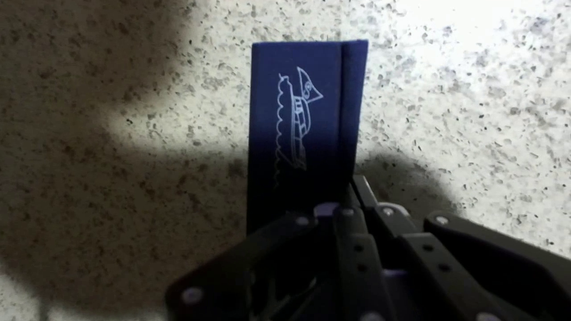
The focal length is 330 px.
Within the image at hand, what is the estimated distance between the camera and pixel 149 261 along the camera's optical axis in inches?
10.66

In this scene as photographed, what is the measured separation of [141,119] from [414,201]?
8.17 inches

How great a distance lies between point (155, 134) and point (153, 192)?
0.046m

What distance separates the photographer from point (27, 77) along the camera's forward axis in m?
0.261

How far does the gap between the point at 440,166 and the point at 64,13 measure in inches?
11.51

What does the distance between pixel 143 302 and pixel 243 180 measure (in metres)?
0.145

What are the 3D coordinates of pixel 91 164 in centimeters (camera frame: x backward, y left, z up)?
(-26.4, 15.8, -0.3)

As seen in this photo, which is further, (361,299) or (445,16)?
(445,16)

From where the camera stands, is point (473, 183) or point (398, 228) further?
point (473, 183)

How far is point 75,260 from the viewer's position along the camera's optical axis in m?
0.287

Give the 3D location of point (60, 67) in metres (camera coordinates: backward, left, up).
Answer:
(-0.254, 0.176, 0.072)

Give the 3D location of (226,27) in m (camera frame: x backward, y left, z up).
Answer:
(-0.222, 0.042, 0.090)

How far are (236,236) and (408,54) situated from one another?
0.178 meters

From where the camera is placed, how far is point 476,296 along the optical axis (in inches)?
2.97

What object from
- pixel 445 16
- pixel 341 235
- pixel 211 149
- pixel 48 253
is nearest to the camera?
pixel 341 235

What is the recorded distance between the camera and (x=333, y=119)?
0.153m

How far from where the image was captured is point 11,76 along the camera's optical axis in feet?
0.865

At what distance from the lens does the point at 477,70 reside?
7.92 inches

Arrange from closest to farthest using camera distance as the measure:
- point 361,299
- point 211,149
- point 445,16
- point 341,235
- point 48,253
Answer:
point 361,299 < point 341,235 < point 445,16 < point 211,149 < point 48,253

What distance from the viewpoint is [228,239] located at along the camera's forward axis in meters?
0.255

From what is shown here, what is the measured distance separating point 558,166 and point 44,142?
0.374 meters

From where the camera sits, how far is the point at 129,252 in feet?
0.895

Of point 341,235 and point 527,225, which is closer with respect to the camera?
point 341,235
